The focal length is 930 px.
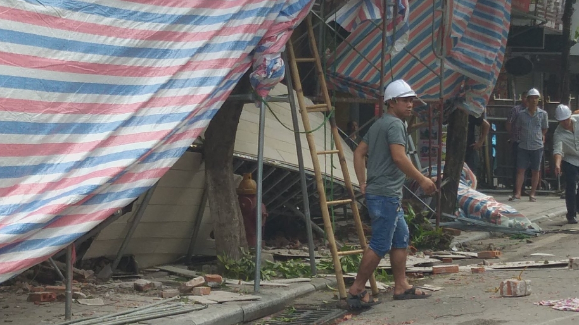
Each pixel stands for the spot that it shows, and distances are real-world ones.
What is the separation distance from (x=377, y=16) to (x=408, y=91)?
1763mm

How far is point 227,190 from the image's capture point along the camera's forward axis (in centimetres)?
970

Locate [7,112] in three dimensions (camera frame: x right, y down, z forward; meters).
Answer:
(-1.92, -0.34, 6.35)

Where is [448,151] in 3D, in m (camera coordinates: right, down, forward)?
(2.37, -0.17, 13.92)

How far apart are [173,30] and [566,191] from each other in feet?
27.0

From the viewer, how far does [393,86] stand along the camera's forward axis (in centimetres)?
827

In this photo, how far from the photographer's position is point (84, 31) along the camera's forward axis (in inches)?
275

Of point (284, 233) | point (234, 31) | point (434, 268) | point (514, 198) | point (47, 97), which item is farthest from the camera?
point (514, 198)

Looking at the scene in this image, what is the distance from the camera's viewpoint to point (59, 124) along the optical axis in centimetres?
670

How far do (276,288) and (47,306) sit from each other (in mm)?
2101

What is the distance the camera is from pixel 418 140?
692 inches

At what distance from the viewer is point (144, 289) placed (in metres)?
8.66

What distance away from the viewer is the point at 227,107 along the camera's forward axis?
950 centimetres

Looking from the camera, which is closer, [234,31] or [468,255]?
[234,31]

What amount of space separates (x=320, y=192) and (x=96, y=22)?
8.62ft

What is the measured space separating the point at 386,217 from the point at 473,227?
570cm

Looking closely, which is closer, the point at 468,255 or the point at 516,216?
the point at 468,255

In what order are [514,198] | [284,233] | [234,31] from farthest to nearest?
[514,198], [284,233], [234,31]

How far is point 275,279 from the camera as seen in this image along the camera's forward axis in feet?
30.4

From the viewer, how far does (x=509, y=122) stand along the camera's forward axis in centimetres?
1806

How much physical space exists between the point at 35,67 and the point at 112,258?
3511mm

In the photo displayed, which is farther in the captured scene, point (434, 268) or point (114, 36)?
point (434, 268)

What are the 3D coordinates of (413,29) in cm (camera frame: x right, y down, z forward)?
(180, -193, 1350)
